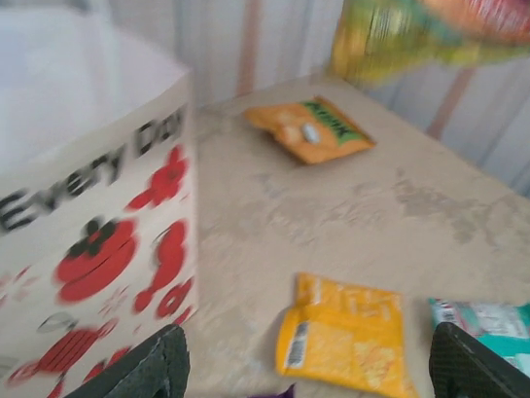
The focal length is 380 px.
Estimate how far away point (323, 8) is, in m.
0.740
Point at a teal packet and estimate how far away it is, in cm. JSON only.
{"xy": [512, 330], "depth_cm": 42.0}
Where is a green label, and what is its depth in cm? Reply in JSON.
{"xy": [344, 132], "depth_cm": 65.4}
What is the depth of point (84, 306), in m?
0.223
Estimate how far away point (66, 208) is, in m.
0.174
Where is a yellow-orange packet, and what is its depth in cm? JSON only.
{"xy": [340, 335], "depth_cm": 38.3}
